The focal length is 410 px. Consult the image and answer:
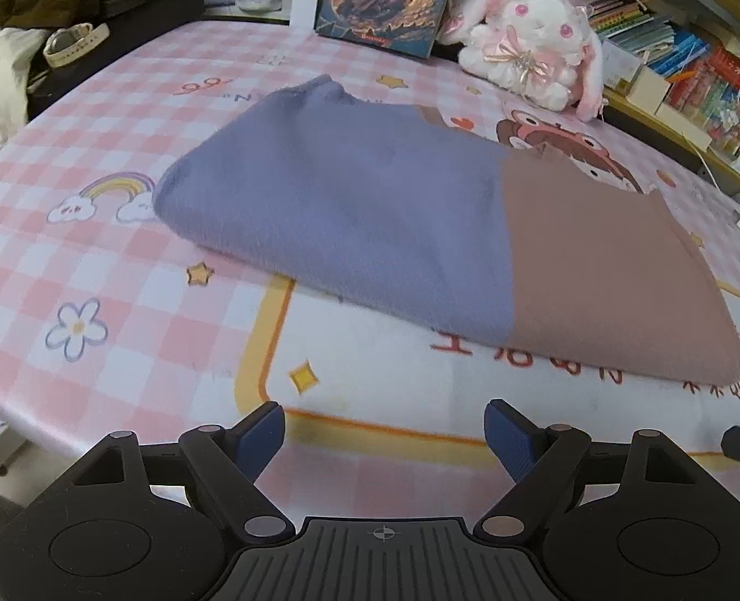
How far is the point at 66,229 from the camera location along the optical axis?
0.690ft

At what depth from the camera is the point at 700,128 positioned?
0.486 meters

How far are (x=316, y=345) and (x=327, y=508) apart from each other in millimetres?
79

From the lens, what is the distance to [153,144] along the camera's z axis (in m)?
0.273

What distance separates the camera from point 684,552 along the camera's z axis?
0.040 meters

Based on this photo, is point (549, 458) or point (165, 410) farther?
point (165, 410)

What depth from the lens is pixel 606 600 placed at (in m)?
0.037

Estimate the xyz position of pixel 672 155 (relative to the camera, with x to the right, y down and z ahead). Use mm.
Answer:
(516, -255, 522)

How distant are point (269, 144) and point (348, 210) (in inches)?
2.57

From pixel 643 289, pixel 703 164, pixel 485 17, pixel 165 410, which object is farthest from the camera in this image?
pixel 703 164

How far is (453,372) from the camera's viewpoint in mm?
201

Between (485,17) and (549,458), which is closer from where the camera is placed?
(549,458)

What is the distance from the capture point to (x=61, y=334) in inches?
6.68

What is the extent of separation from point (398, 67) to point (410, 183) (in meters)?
0.295

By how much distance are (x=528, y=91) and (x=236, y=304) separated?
1.483 ft

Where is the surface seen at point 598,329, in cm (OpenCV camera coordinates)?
(13.1, 1.6, 20.7)

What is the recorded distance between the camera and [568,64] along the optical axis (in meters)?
0.404
